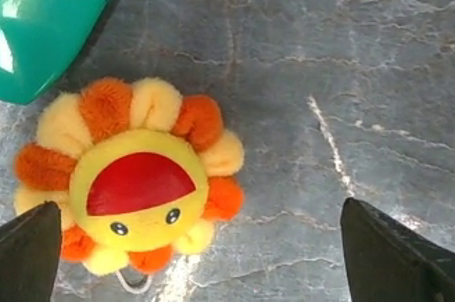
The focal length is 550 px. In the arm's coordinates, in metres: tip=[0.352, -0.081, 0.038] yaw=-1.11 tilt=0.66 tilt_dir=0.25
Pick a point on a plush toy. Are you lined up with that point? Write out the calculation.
Plush toy: pixel (138, 160)
Spot straight below the gripper: (195, 205)
Gap right in the image ≈ -0.016 m
Gap up in the image ≈ 0.016 m
Image right, in the arm's axes = (cos(yaw), sin(yaw)) = (cos(-1.11), sin(-1.11)) = (0.445, -0.896)
Image up, in the arm's axes = (-sin(yaw), cos(yaw)) = (0.896, 0.445)
Move = gap right · image right + gap up · image up = -0.016 · (0.445, -0.896) + 0.016 · (0.896, 0.445) = (0.007, 0.021) m
Goal = tip + move = (0.352, -0.081) + (0.007, 0.021) = (0.359, -0.060) m
Distance to move = √(0.007² + 0.021²) = 0.022 m
Lined up (within 0.02 m)? 0.022 ≥ 0.02, so no
